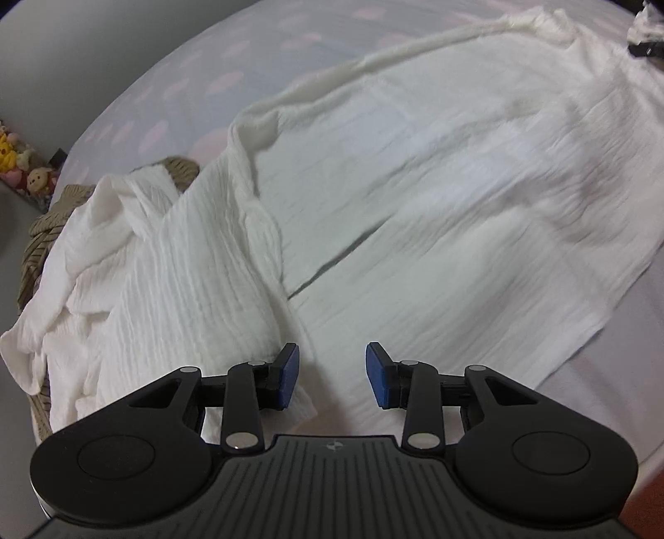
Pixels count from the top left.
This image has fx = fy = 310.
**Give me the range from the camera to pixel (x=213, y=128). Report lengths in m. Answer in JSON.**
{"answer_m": 0.397}

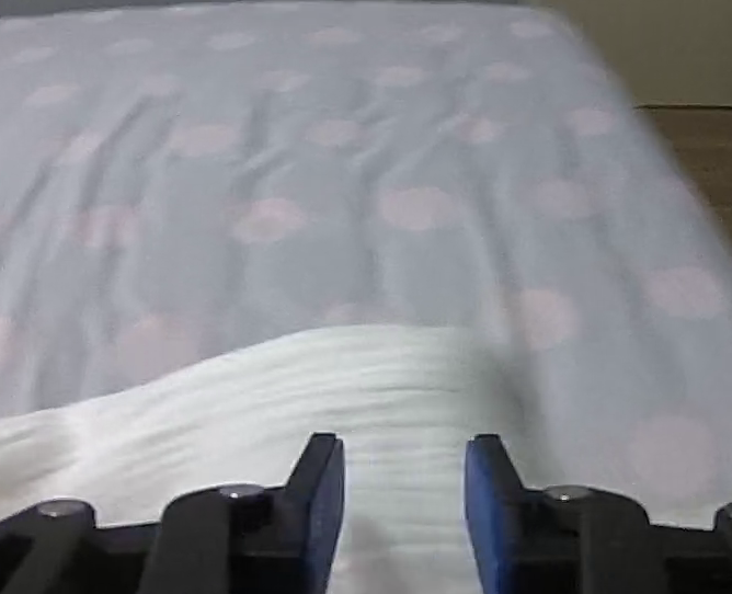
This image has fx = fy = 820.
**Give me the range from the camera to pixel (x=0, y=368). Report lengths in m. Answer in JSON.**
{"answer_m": 0.581}

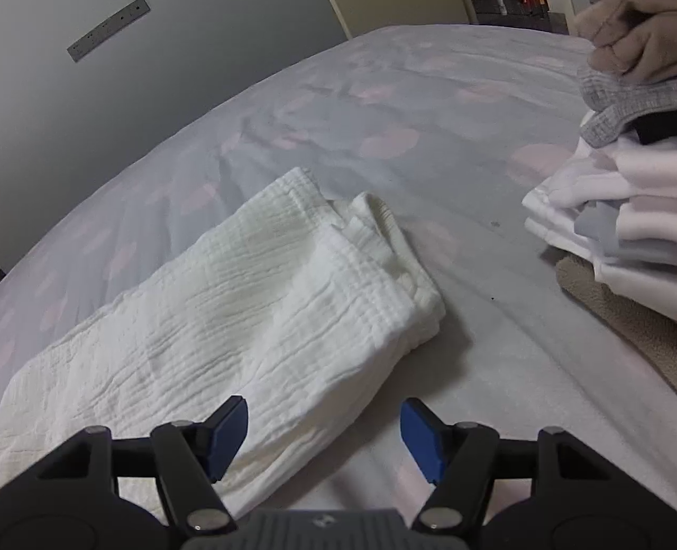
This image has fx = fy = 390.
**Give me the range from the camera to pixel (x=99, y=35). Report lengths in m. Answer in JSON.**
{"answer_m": 1.282}

